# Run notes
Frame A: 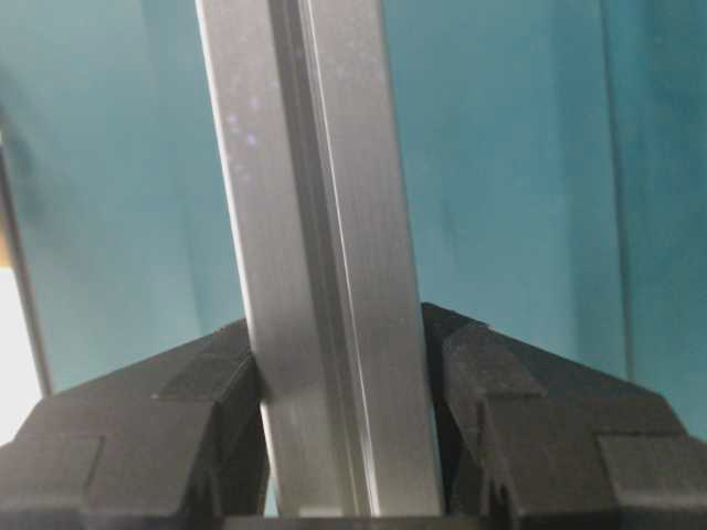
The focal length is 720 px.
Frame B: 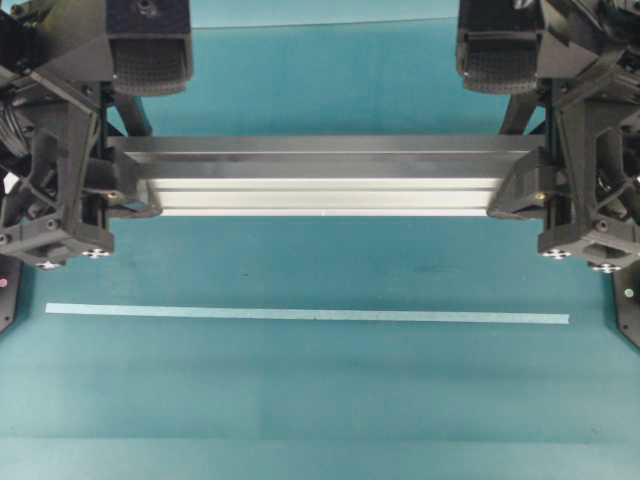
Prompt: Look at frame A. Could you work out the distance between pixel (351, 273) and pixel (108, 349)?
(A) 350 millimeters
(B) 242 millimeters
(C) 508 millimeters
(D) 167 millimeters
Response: C

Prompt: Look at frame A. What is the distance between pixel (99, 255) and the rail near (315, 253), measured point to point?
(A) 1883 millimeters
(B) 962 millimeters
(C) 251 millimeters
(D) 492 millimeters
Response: D

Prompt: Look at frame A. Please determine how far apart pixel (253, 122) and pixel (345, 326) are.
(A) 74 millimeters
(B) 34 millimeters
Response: B

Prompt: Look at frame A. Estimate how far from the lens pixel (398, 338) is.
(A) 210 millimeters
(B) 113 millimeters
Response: B

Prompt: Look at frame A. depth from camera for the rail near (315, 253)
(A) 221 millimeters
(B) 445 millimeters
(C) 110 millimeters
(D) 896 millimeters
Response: C

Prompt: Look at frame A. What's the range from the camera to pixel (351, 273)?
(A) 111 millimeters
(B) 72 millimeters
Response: A

